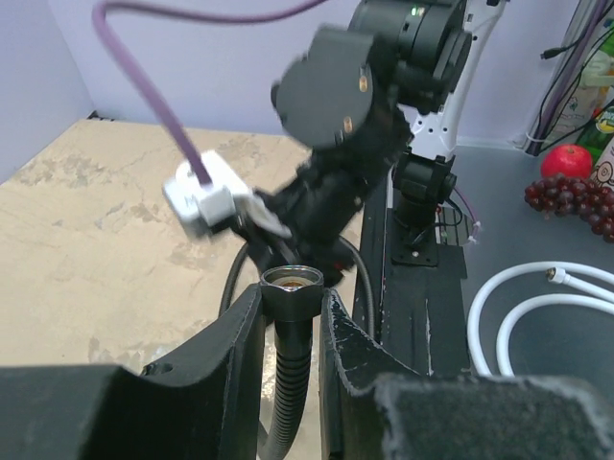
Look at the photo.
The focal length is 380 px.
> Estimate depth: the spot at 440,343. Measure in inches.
Looks like 19.0 in.
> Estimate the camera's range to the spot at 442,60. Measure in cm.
Looks like 24.2 cm.
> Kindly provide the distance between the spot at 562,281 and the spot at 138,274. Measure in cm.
About 62.8 cm, straight-line.
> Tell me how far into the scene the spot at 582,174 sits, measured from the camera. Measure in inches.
About 25.7 in.
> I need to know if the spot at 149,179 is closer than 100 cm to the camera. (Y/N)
Y.
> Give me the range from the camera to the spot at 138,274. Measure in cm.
Approximately 56.9 cm.
